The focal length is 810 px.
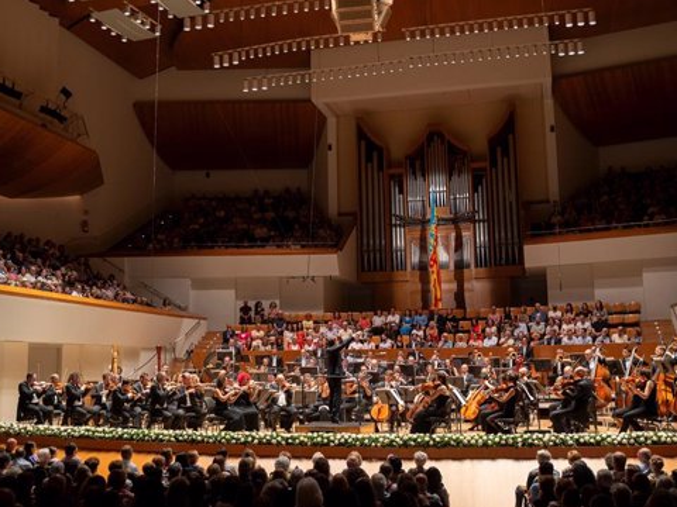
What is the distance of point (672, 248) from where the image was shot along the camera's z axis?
70.2 feet

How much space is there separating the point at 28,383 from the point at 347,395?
18.8ft

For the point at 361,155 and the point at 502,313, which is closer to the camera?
the point at 502,313

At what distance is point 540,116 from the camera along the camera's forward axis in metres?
24.1

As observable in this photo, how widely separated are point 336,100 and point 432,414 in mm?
13926

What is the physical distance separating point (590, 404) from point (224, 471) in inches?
285

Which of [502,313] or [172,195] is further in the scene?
[172,195]

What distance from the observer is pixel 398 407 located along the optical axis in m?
13.2

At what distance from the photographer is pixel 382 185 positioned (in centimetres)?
2569

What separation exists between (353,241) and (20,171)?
408 inches

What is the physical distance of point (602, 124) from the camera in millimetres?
24131

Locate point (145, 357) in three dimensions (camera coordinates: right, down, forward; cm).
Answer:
(-508, 273, 2150)

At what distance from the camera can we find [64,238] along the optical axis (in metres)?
22.9

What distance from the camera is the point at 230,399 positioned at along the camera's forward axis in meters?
13.3

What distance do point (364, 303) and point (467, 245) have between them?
4.05 meters

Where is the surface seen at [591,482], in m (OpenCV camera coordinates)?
(1.93, 1.74, 6.28)

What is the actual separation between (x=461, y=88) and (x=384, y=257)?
5.81 m

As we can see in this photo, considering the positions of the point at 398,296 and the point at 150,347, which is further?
the point at 398,296

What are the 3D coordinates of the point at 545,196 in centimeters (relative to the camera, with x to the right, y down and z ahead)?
(607, -168, 2399)

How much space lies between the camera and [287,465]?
7073mm

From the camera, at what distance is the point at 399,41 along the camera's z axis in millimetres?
23263
